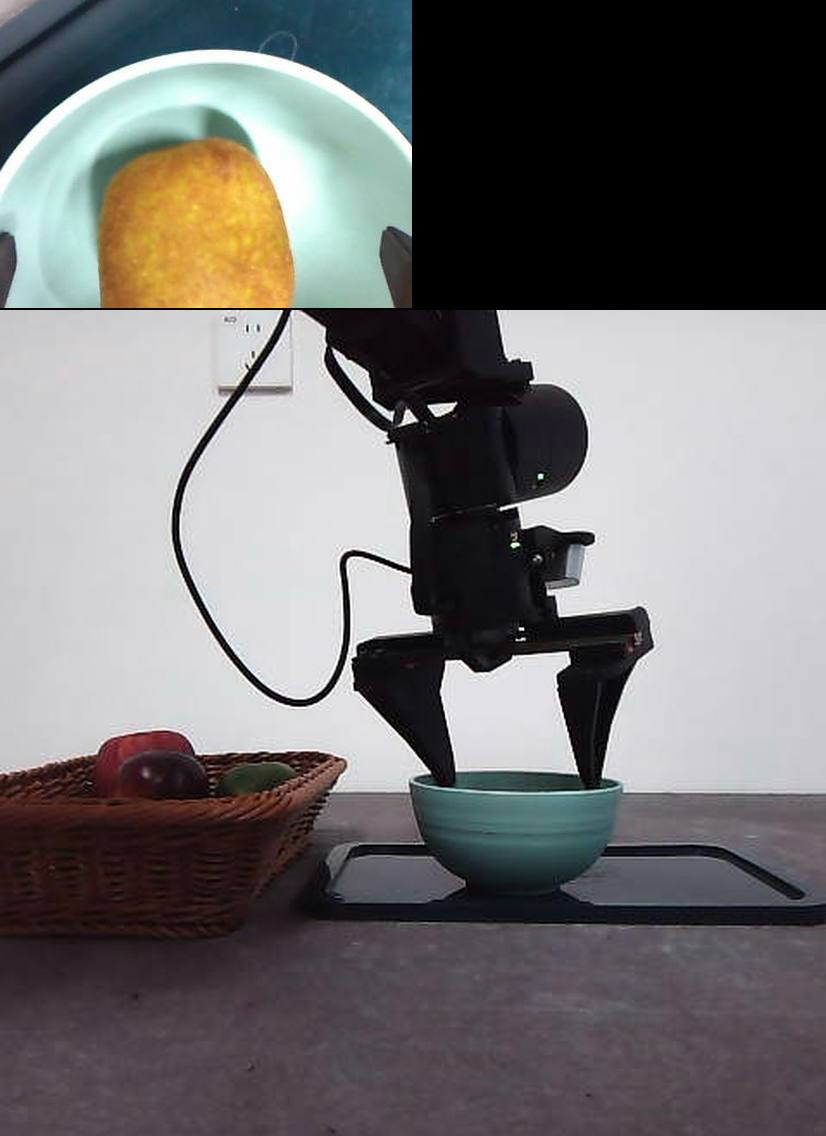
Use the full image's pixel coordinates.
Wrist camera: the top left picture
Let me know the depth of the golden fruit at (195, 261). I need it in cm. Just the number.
13.2
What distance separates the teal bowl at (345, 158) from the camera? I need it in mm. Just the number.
160
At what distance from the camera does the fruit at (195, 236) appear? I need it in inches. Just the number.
5.2
